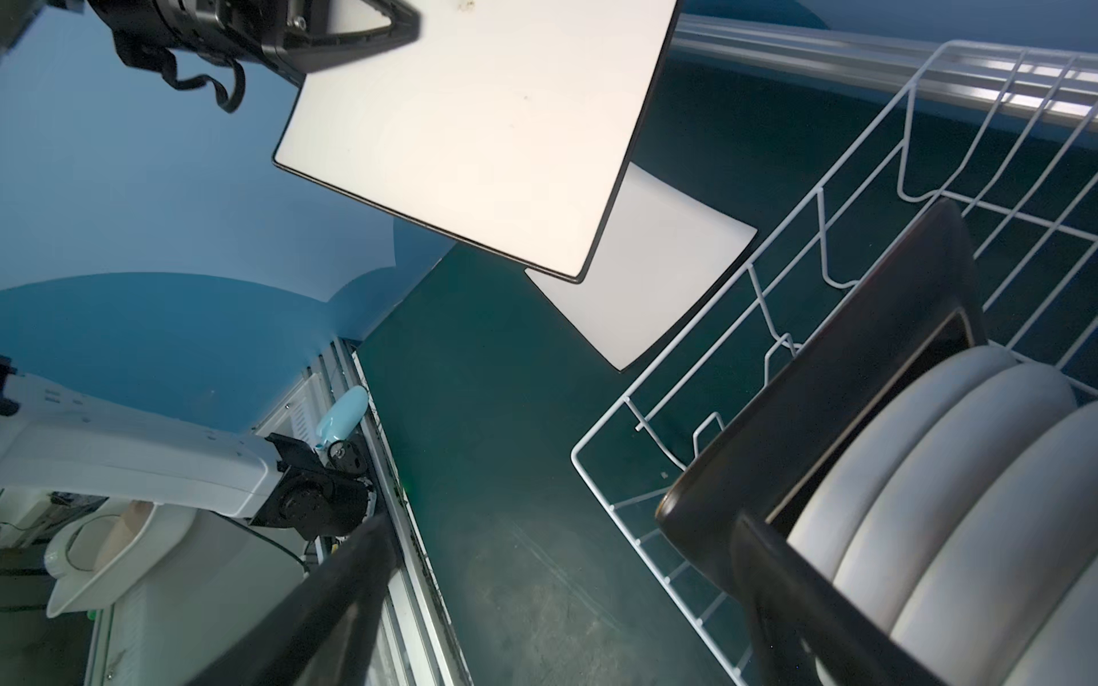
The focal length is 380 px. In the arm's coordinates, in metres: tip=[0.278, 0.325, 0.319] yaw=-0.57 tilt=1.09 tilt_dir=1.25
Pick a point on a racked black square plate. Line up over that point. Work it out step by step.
Racked black square plate: pixel (832, 381)
Going straight down, the gripper lands at: (697, 560)
Error right in the picture ≈ 0.093 m
Error up in the picture ≈ 0.060 m
Picture right, in the arm's axes = (cos(yaw), sin(yaw)) = (cos(-0.57), sin(-0.57)) = (0.842, -0.540)
Picture up, in the arm's axes = (-sin(yaw), cos(yaw)) = (0.540, 0.842)
Move = error right × picture right + error up × picture up = 0.093 × (0.842, -0.540) + 0.060 × (0.540, 0.842) = (0.111, 0.000) m
Goal = tip + move = (0.278, 0.325) + (0.111, 0.000) = (0.389, 0.325) m
Distance to move = √(0.111² + 0.000²) = 0.111 m
Lined up before the move (within 0.02 m)? 0.111 ≥ 0.02, so no
